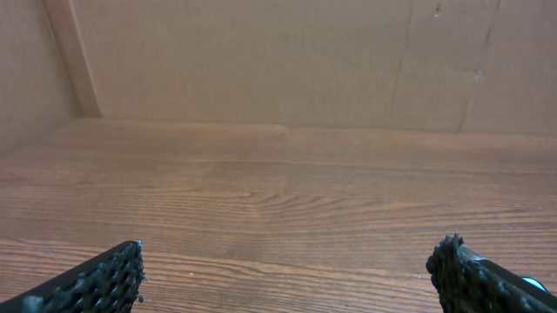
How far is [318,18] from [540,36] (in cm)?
39.4

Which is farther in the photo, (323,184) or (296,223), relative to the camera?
(323,184)

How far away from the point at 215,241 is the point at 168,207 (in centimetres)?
9.9

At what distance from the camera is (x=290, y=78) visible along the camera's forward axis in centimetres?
58.2

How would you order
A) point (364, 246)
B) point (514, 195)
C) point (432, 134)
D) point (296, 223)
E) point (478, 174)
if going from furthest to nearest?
point (432, 134), point (478, 174), point (514, 195), point (296, 223), point (364, 246)

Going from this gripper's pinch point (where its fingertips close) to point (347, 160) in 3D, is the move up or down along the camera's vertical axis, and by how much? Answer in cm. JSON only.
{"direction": "up", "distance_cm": 2.8}

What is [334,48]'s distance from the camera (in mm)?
545

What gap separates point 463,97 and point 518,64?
10.3 centimetres

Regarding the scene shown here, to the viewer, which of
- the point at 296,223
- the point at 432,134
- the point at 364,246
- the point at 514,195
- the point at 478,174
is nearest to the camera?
the point at 364,246

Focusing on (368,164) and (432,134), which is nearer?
(368,164)

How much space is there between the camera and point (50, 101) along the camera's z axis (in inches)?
24.47

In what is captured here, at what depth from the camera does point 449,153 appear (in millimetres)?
506

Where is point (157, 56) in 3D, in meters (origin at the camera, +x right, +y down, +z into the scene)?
(-0.258, -0.211, 0.592)

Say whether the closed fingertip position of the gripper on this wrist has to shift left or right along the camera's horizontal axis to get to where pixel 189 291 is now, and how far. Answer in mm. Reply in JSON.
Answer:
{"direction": "left", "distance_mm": 86}

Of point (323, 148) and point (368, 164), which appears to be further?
point (323, 148)

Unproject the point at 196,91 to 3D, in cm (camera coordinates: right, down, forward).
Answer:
(-18.2, -14.3, 61.7)

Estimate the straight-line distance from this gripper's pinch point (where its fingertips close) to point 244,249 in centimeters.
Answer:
23.7

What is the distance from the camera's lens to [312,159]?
1.613ft

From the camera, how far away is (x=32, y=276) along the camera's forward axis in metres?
0.288

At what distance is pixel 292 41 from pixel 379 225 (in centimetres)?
38.1

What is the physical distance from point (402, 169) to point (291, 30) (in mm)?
328

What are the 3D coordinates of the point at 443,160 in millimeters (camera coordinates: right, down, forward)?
(283, 6, 484)

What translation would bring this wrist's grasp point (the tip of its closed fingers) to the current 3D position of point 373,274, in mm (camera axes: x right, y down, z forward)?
(97, 86, 192)

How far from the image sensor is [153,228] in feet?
1.144

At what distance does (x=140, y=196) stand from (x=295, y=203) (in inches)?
8.73

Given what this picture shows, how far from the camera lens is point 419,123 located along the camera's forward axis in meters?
0.594

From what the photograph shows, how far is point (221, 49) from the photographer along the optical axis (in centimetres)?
57.0
